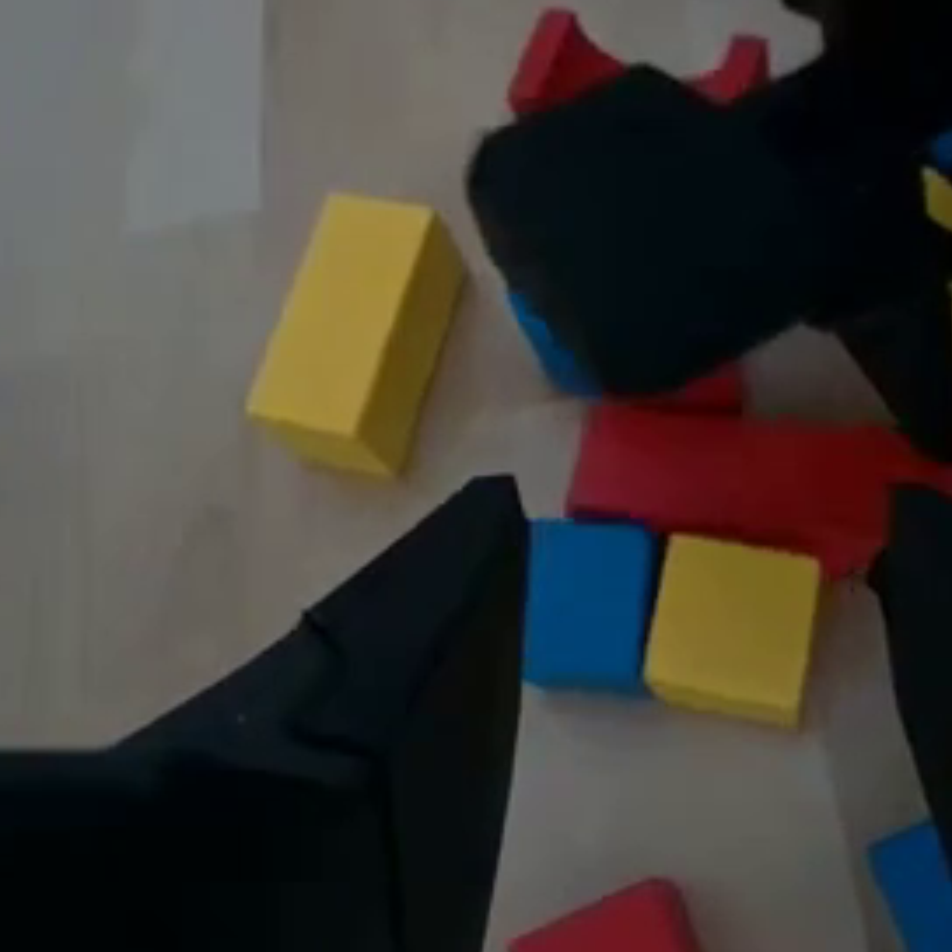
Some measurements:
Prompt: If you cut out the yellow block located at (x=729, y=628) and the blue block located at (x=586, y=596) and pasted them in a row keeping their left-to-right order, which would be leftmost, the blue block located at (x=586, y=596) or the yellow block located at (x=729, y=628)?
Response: the blue block

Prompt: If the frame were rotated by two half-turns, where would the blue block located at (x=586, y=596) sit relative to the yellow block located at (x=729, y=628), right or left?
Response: left

